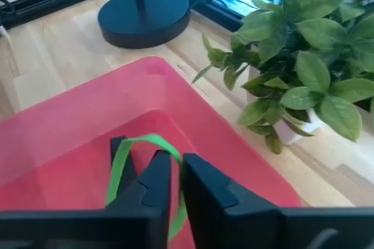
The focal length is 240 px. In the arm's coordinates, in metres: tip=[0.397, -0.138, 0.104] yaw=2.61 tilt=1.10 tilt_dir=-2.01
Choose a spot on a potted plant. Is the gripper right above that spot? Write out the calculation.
Potted plant: at (304, 59)
Where the gripper would land: (191, 232)
Gap right in the image ≈ 0.077 m
Gap up in the image ≈ 0.058 m
Image right, in the arm's axes = (cos(yaw), sin(yaw)) = (cos(2.61), sin(2.61)) = (-0.862, 0.507)
Image up, in the arm's axes = (-sin(yaw), cos(yaw)) = (-0.507, -0.862)
Move = gap right * image right + gap up * image up = 0.077 * (-0.862, 0.507) + 0.058 * (-0.507, -0.862) = (-0.096, -0.011) m
Target = tip + move = (0.397, -0.138) + (-0.096, -0.011) = (0.301, -0.149) m
Distance to move = sqrt((-0.096)^2 + (-0.011)^2) = 0.097 m
Lined up (within 0.02 m)? 0.097 >= 0.02, so no
